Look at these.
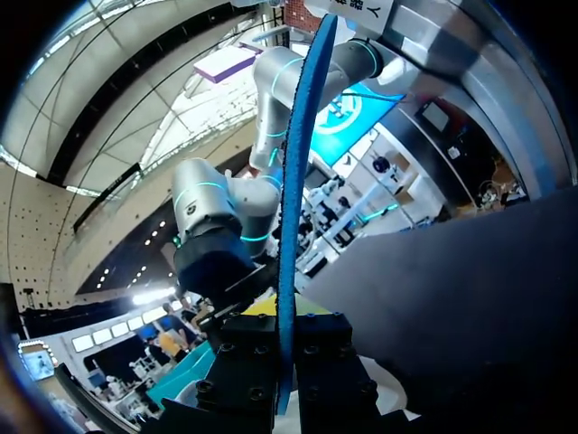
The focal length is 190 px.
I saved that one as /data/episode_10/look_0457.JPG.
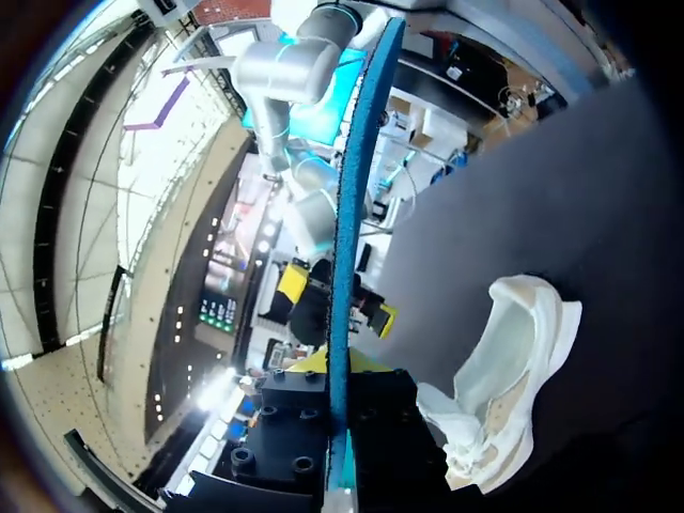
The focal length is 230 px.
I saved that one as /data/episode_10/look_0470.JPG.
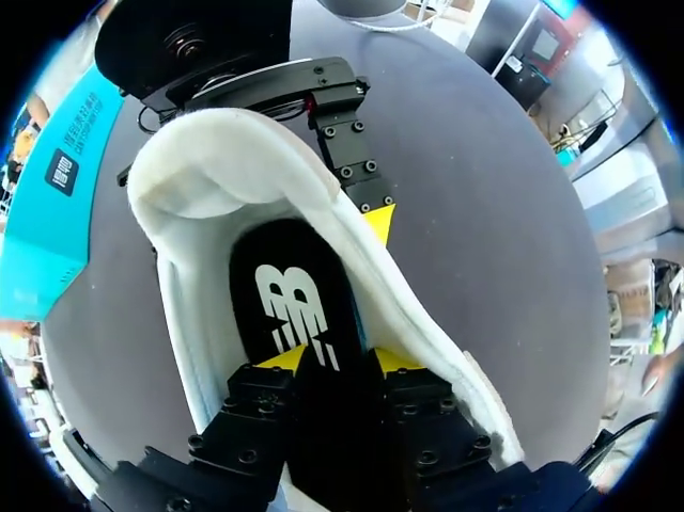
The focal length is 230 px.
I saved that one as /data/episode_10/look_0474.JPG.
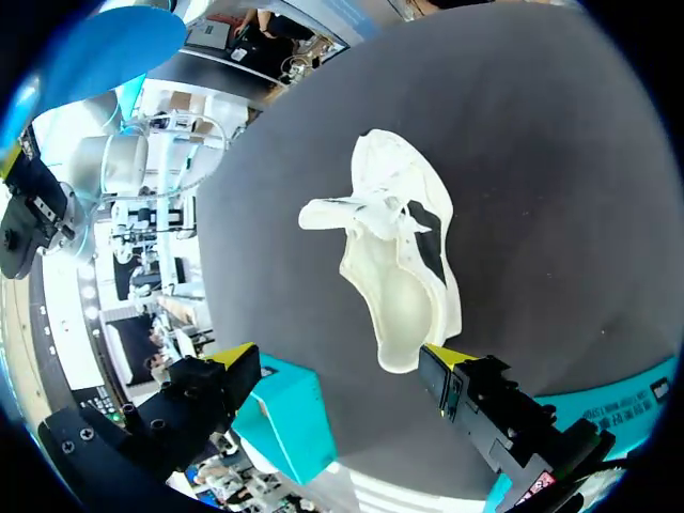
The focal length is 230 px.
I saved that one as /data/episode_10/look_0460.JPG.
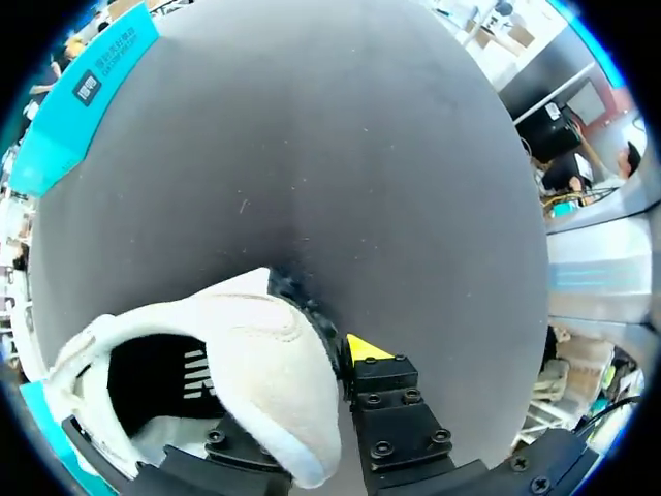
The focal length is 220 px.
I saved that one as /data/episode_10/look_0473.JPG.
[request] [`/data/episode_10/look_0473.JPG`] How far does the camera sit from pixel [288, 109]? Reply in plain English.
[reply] Close to 0.16 m.
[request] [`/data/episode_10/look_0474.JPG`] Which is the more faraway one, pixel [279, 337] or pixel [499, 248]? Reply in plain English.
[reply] Pixel [499, 248].
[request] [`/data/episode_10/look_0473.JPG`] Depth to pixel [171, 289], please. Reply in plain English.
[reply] Around 0.14 m.
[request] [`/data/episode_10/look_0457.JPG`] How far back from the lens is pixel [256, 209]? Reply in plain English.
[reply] Roughly 0.35 m.
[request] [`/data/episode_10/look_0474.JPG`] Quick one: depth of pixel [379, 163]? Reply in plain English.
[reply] Maybe 0.17 m.
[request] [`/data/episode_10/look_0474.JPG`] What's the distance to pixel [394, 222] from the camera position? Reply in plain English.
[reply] It's about 0.16 m away.
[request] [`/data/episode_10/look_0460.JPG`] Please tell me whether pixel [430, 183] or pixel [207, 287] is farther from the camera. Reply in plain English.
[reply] My answer is pixel [207, 287].
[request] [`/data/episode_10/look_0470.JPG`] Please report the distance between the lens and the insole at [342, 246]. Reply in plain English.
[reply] Somewhere near 0.07 m.
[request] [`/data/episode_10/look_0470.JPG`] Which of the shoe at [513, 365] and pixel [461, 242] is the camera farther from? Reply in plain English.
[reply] Probably pixel [461, 242].
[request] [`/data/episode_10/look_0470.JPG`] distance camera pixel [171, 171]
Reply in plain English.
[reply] I'd say 4.20 m.
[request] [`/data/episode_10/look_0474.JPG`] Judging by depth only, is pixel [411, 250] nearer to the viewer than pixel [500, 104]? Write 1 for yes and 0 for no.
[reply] 1
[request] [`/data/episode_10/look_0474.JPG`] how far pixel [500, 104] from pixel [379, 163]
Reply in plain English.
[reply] Approximately 0.26 m.
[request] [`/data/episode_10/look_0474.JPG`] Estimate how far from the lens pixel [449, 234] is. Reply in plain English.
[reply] About 0.16 m.
